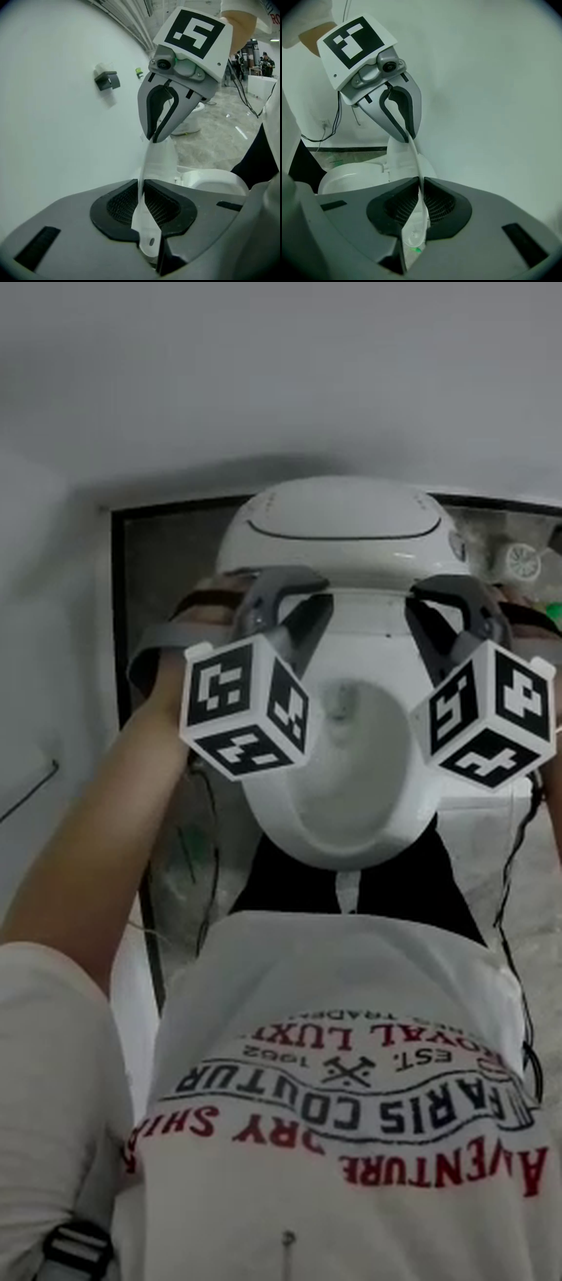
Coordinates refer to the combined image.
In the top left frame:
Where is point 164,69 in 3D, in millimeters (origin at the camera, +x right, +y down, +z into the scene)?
(35, -102, 94)

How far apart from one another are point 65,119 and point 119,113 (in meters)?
0.46

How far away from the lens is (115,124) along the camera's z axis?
0.63 meters

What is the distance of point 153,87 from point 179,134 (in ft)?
4.46

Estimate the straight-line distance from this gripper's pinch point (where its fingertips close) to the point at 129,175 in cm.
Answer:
66.2

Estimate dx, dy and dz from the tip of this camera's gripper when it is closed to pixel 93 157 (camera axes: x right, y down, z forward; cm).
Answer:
(-26.5, 4.6, 31.2)

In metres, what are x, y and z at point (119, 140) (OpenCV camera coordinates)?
(-0.161, 0.007, 0.659)

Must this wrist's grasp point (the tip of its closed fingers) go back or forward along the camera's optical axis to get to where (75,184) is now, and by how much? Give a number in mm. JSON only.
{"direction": "forward", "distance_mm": 190}

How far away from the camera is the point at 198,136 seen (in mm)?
1118

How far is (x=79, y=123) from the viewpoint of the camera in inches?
14.49

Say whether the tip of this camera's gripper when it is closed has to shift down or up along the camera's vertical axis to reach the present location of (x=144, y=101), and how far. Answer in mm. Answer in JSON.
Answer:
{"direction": "up", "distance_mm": 119}

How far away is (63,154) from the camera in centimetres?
27.8

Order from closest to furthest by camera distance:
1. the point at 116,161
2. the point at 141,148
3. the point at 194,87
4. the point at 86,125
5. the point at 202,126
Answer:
the point at 194,87 < the point at 86,125 < the point at 116,161 < the point at 141,148 < the point at 202,126

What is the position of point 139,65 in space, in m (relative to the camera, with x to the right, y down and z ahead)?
(-0.017, -1.708, 1.520)

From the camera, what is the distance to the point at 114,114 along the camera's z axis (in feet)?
2.08

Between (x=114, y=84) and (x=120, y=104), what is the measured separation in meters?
0.22

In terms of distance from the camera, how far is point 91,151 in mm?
413

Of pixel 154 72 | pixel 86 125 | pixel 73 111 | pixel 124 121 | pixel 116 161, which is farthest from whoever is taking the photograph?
pixel 124 121

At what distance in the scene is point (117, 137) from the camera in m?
0.64

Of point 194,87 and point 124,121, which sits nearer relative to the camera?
point 194,87

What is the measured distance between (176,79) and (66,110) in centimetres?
45.5

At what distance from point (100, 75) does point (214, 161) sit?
1362mm

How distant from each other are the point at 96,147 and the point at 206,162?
1.11 meters

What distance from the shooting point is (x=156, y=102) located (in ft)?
0.48

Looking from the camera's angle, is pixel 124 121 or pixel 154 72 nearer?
pixel 154 72

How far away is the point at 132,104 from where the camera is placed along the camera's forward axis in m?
0.97
